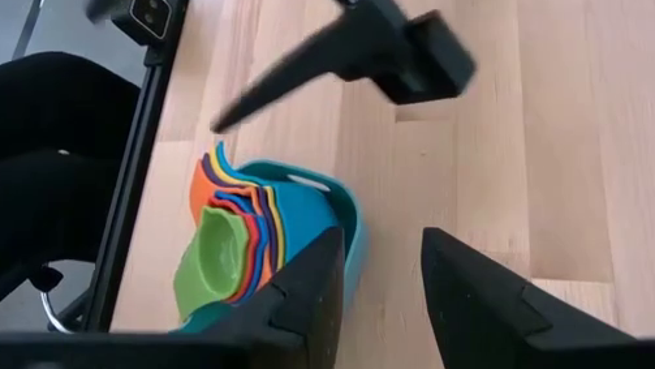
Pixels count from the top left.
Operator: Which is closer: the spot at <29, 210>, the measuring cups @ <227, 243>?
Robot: the measuring cups @ <227, 243>
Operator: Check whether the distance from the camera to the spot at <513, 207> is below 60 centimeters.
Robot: yes
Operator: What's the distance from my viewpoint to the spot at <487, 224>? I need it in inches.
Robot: approximately 11.6 inches
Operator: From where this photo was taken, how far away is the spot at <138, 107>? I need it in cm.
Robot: approximately 44.1 centimeters
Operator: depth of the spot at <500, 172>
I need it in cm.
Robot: approximately 30.2 centimeters
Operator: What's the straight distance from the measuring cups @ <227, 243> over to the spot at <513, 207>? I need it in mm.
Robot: approximately 196 millimeters
